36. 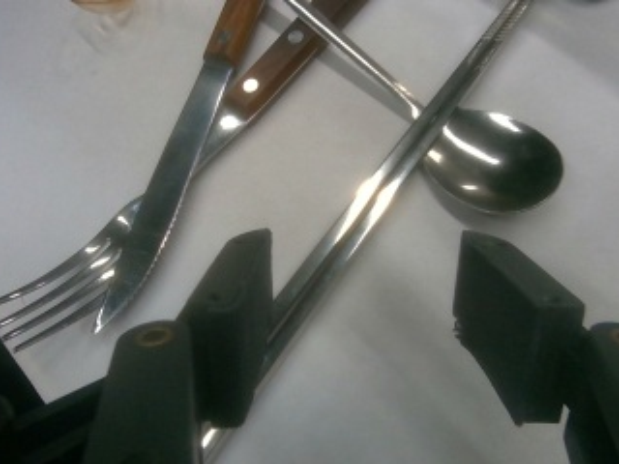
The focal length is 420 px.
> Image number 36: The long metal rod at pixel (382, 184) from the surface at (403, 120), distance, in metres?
~0.028 m.
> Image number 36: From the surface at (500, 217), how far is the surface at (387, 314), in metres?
~0.051 m.
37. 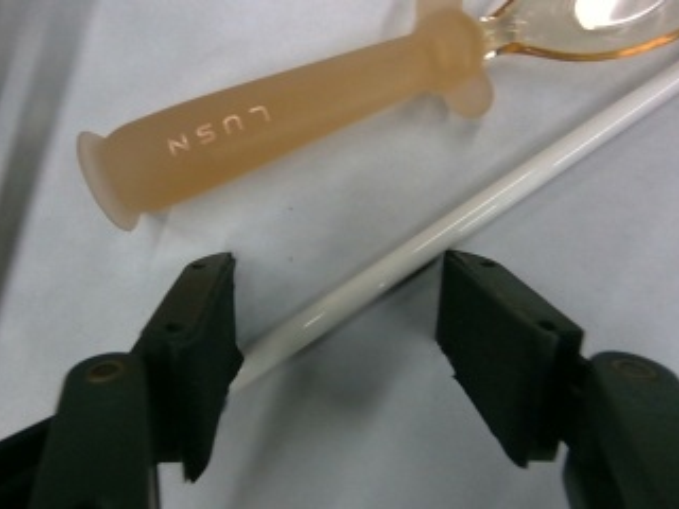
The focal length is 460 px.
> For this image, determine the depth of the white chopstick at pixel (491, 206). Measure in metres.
~0.105 m.
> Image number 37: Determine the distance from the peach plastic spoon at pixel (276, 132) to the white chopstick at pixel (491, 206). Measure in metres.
~0.050 m.
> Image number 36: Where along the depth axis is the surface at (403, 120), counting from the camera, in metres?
~0.156 m.
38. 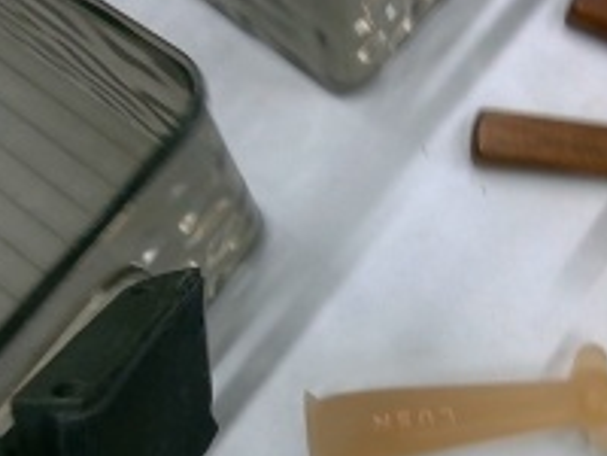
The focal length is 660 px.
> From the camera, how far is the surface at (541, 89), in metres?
~0.193 m.
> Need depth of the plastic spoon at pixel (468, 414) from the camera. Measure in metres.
~0.159 m.
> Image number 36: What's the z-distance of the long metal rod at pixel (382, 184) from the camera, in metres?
~0.148 m.
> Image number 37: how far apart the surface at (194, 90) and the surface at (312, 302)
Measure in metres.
~0.053 m.
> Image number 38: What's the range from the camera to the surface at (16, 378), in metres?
~0.108 m.
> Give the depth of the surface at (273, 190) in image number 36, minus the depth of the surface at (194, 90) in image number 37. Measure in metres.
0.058 m.
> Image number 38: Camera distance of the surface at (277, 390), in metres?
~0.175 m.
